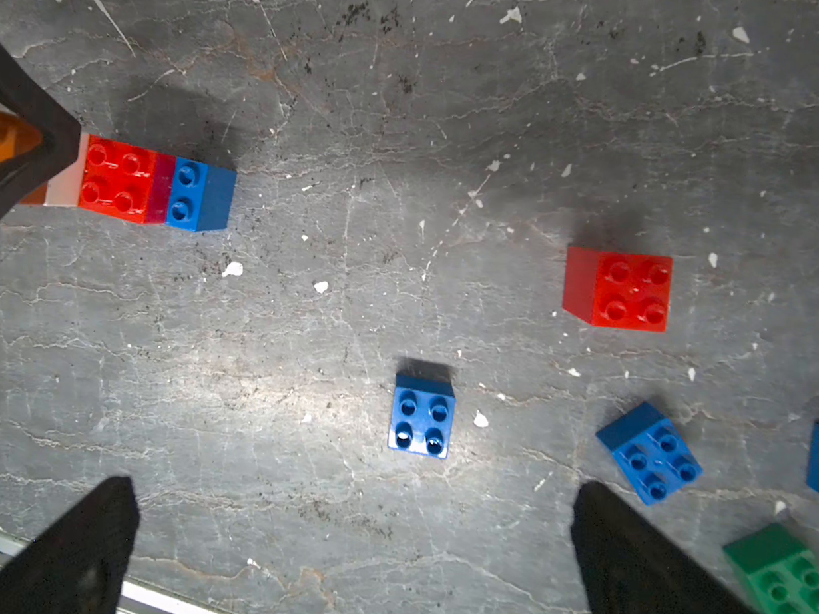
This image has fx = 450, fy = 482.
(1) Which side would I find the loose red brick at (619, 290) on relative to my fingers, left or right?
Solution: right
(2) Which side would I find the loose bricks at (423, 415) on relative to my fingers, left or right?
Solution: right
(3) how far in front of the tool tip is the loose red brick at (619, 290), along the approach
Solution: 0.108 m
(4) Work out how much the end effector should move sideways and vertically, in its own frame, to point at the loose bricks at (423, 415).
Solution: right 0.030 m, down 0.088 m
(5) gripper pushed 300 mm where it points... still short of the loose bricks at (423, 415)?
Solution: no
